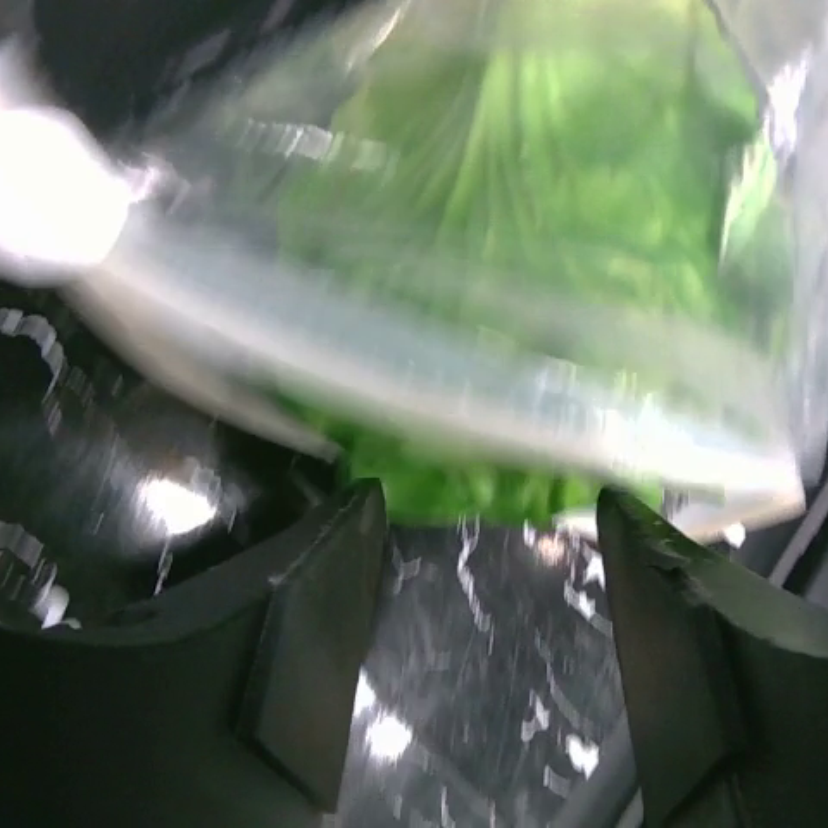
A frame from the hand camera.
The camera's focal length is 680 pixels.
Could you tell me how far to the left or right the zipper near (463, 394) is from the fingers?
left: 0.004 metres
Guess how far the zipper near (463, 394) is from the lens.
0.104 metres
